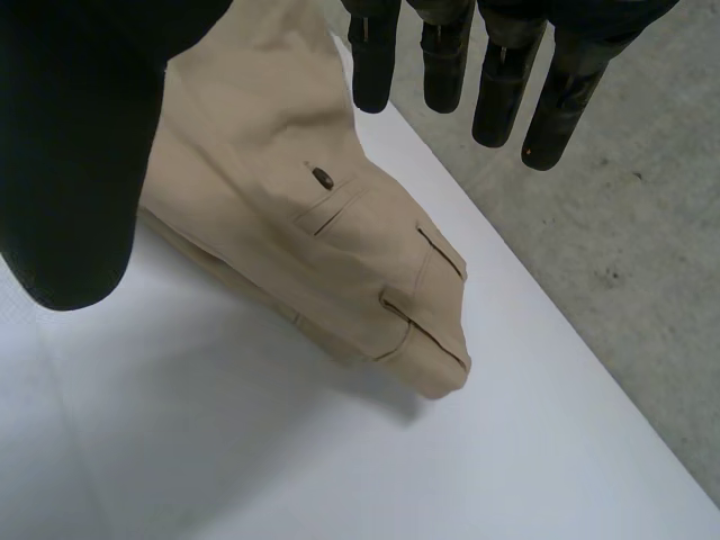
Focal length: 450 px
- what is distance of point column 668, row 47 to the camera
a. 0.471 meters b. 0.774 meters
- a
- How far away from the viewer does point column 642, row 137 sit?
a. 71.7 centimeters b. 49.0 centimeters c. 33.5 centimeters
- b
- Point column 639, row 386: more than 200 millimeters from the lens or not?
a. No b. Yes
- b
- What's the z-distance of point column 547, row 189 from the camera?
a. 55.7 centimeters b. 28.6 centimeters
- a
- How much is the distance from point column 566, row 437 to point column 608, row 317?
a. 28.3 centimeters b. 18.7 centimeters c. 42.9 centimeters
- b
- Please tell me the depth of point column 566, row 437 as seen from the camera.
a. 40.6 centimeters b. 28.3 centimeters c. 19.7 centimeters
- a
